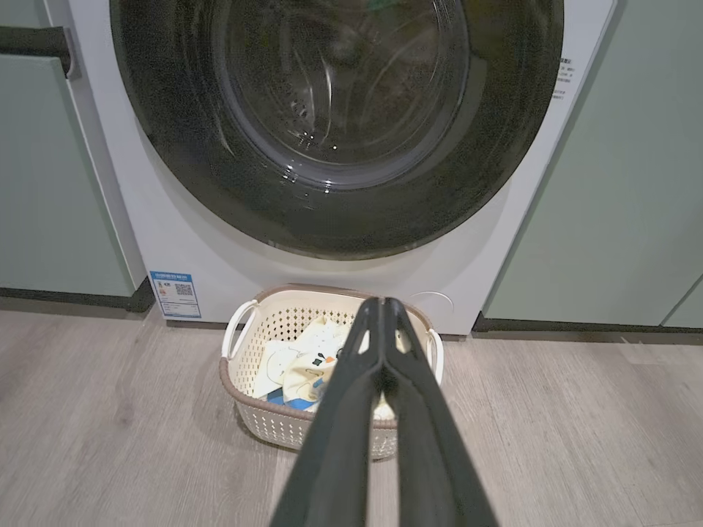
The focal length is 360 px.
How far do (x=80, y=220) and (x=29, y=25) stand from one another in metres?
0.26

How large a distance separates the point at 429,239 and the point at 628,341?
64.8 cm

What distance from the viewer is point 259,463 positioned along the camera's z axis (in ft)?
1.75

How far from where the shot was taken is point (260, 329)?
607 mm

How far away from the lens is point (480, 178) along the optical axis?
456mm

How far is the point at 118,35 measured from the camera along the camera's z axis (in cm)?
36.6

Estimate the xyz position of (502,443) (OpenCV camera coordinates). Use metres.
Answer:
(0.248, 0.298, 0.571)

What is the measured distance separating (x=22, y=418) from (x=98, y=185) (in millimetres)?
385

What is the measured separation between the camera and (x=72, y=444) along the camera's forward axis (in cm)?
54.9

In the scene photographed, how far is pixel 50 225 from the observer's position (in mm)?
568

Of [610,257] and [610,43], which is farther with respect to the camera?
[610,257]

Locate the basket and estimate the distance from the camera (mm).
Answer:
[261,425], 499 mm

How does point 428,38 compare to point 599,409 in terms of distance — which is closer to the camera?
point 428,38

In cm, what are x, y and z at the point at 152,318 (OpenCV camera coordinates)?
(-39.2, 11.0, 74.4)

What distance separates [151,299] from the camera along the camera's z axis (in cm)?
75.6

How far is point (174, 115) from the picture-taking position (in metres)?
0.43

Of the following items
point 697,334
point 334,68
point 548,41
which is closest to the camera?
point 548,41

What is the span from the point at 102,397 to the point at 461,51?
73.4 centimetres
